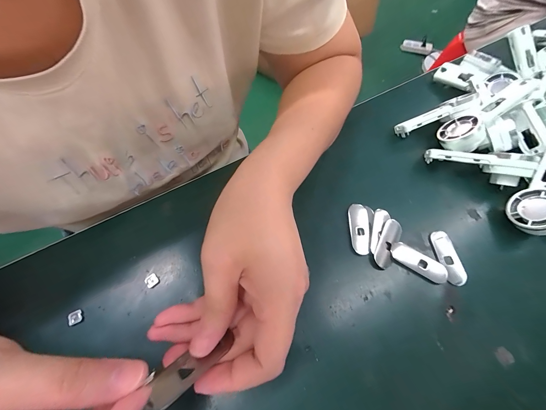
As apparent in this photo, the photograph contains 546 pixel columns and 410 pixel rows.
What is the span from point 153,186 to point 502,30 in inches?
36.47

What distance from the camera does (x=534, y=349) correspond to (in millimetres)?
195

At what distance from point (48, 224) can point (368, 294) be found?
0.298m

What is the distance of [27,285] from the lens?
0.822 ft

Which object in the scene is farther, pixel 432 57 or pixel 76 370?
pixel 432 57

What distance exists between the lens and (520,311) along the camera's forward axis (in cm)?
20.9

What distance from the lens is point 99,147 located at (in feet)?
0.636

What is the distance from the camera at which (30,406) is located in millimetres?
97

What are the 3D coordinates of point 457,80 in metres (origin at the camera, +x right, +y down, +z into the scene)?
(0.237, -0.160, 0.316)

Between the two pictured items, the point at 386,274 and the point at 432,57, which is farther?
the point at 432,57

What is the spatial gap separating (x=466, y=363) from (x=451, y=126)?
0.230m

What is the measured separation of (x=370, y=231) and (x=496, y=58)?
28.5cm

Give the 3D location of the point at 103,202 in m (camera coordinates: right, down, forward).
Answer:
(-0.165, -0.002, 0.240)

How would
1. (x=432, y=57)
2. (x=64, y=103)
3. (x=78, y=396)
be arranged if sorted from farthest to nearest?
(x=432, y=57) > (x=64, y=103) > (x=78, y=396)

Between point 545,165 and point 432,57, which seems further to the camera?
point 432,57

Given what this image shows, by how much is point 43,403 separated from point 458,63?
487mm

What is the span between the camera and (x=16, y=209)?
0.191 metres

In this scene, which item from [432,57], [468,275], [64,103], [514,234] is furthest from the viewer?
[432,57]

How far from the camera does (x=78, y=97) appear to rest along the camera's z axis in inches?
6.32

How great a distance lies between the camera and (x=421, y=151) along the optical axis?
0.949ft

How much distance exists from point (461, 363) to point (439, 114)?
0.247 m

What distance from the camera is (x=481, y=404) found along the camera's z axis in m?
0.178

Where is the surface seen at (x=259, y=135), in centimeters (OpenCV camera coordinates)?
(-2.8, -14.4, 50.8)
